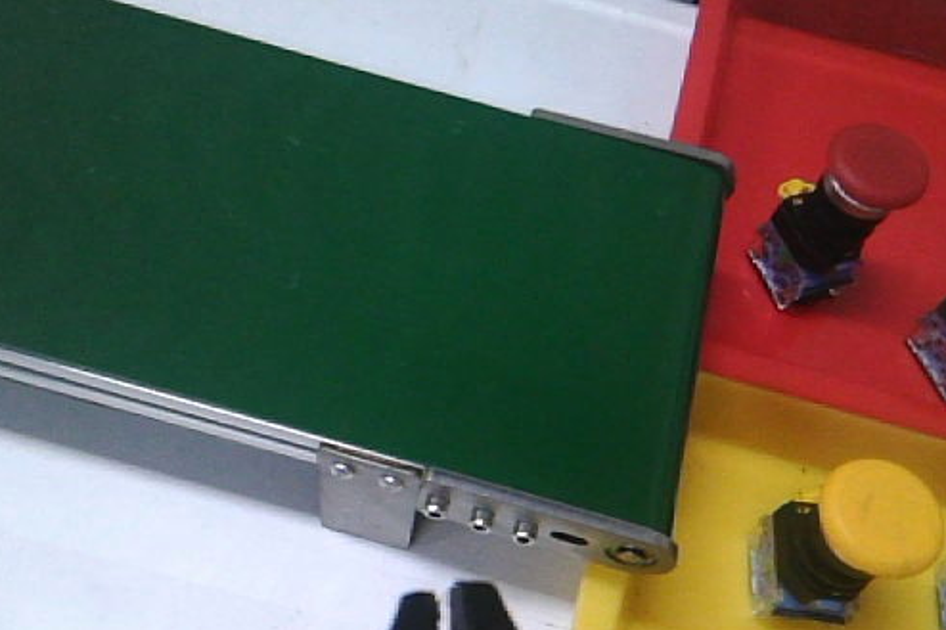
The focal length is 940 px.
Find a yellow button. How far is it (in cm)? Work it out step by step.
Position in the image: (881, 523)
Opposite edges: (820, 517), (941, 517)
Span in the image = 941 - 820 = 121 px
Physical span ≈ 3.6 cm
Depth = focal length * physical span / span in the image = 940 * 3.6 / 121 = 28.0 cm
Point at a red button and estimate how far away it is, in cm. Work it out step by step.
Position in the image: (878, 167)
Opposite edges: (828, 167), (927, 167)
Span in the image = 927 - 828 = 99 px
Physical span ≈ 3.6 cm
Depth = focal length * physical span / span in the image = 940 * 3.6 / 99 = 34.2 cm
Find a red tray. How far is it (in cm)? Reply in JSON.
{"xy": [814, 52], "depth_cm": 47.8}
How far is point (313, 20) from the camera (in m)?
0.463
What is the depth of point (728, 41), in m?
0.466
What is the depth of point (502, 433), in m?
0.293
